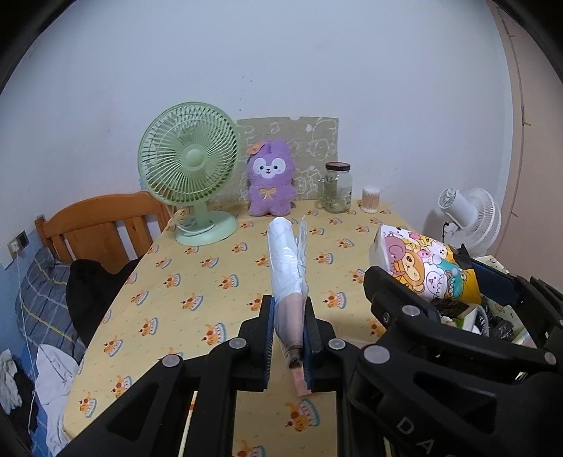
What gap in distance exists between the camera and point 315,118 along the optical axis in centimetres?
58.4

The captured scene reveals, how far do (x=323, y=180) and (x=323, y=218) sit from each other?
11.2 cm

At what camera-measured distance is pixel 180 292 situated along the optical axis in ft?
1.17

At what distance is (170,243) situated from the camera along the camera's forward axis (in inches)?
20.06

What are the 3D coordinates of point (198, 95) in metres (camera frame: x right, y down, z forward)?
(-0.260, -0.463, 0.508)

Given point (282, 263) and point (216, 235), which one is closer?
point (282, 263)

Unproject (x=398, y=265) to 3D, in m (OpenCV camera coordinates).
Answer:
(0.061, 0.010, 0.104)

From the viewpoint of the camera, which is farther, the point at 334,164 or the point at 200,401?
the point at 334,164

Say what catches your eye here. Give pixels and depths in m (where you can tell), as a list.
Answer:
- green fan (188, 169): 0.364 m
- yellow tablecloth (197, 281): 0.381 m
- glass jar (336, 186)
- slim white plastic-wrapped pack (286, 267): 0.122 m
- purple plush rabbit (269, 183): 0.576 m
- cotton swab tub (370, 199): 0.602 m

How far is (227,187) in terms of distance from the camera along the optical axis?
2.226 feet

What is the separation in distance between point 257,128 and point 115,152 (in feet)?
1.73

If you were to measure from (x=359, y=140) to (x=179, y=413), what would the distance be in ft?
2.50

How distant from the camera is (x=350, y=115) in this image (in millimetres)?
580

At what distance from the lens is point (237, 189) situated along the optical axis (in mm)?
685

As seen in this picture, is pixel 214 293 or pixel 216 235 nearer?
pixel 214 293

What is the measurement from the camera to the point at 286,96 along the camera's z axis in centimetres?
54.1

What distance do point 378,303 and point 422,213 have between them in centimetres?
89.8

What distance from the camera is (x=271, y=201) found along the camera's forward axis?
0.59 metres
